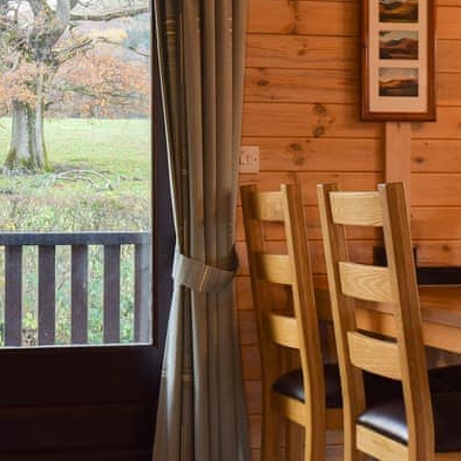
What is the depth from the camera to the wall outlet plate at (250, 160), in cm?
332.4
